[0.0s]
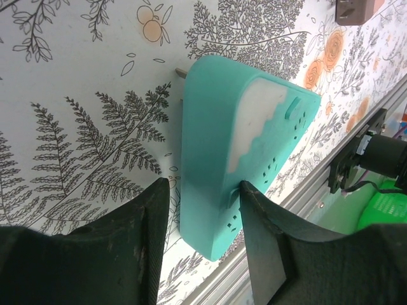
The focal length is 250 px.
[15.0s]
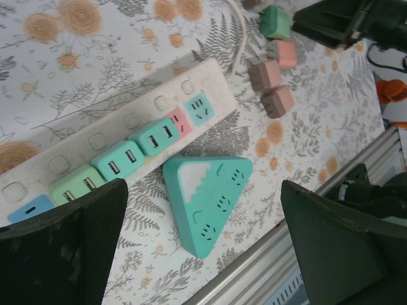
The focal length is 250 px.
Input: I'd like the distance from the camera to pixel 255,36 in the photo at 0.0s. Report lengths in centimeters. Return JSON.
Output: {"answer_cm": 17.0}
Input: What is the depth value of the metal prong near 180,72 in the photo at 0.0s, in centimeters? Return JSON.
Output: {"answer_cm": 13.7}
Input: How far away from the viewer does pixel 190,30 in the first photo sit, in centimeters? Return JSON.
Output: {"answer_cm": 13.4}
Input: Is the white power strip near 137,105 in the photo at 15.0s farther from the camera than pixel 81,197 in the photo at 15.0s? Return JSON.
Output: {"answer": true}
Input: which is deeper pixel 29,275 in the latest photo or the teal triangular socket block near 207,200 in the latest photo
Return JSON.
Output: {"answer": "teal triangular socket block near 207,200 in the latest photo"}
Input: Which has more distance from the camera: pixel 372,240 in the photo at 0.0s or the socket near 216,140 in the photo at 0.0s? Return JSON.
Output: {"answer": "socket near 216,140 in the photo at 0.0s"}
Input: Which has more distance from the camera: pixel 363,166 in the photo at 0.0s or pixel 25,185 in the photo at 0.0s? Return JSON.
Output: {"answer": "pixel 363,166 in the photo at 0.0s"}
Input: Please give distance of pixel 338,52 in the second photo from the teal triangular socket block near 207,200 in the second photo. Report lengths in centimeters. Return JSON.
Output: {"answer_cm": 45.8}
